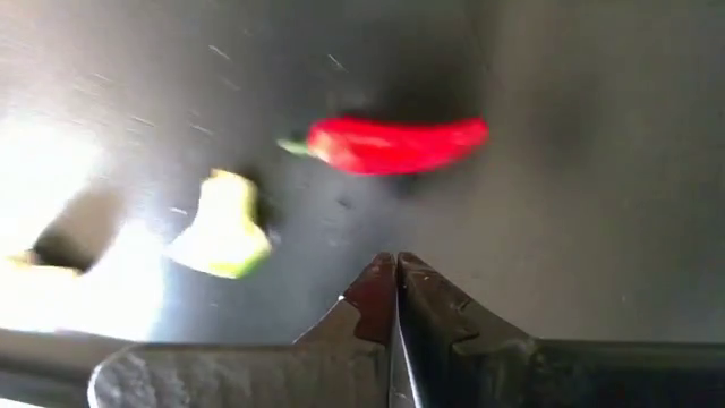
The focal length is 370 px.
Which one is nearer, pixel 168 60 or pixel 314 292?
pixel 168 60

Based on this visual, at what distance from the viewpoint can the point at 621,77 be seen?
0.326 feet

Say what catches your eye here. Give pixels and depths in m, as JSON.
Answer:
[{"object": "red chilli", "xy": [391, 145], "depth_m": 0.102}, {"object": "cream-white bulb", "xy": [224, 228], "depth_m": 0.132}]

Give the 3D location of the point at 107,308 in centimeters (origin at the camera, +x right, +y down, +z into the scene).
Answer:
(-12.1, 4.8, 17.1)

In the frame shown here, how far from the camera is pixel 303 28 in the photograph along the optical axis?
0.10 m

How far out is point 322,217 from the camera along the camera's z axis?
132mm

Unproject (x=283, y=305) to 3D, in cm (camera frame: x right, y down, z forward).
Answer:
(-3.4, 4.1, 15.4)

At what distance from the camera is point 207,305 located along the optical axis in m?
0.16

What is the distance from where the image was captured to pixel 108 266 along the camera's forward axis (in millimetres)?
158

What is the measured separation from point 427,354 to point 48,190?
15.9 centimetres

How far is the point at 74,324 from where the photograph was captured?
0.18 meters

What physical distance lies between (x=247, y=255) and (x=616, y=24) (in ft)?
0.44

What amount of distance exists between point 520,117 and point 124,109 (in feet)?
0.42

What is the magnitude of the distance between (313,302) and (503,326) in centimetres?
10.1

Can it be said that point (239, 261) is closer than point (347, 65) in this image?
No

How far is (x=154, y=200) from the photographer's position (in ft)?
0.46

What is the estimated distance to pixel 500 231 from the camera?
0.12 m

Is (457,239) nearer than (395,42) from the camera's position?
No
